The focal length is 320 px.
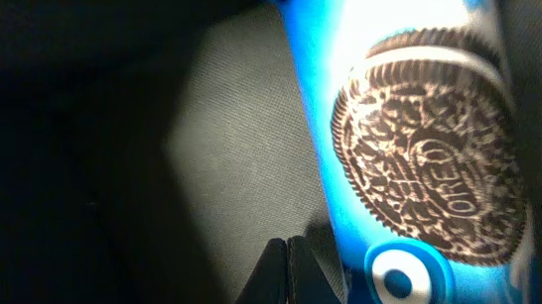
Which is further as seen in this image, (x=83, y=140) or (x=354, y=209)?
(x=83, y=140)

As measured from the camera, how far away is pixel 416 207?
70mm

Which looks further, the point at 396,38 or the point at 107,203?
the point at 107,203

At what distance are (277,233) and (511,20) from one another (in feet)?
0.32

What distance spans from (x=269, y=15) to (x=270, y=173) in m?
0.05

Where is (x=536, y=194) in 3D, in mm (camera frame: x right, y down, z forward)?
(79, 13, 93)

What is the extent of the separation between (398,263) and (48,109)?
13.3cm

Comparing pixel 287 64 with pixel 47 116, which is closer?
pixel 287 64

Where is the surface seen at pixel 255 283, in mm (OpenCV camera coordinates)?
(-3, 28, 70)

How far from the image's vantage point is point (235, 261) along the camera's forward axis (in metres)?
0.12

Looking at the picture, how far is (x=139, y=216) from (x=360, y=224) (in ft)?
0.28

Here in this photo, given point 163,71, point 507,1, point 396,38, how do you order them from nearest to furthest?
point 396,38 → point 507,1 → point 163,71

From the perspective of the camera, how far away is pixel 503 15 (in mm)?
85

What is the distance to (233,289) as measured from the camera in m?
0.12

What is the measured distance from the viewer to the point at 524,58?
0.286 feet

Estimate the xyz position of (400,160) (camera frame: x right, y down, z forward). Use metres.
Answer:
(0.028, 0.002, 0.069)

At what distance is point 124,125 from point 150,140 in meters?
0.01

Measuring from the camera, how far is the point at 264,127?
10.9cm

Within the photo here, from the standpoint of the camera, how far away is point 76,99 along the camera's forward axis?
122 mm

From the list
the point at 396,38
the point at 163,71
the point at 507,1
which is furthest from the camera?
the point at 163,71

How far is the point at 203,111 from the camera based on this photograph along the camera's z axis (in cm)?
11.2

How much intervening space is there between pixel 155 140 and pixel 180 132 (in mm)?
10

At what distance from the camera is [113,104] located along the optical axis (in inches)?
4.66
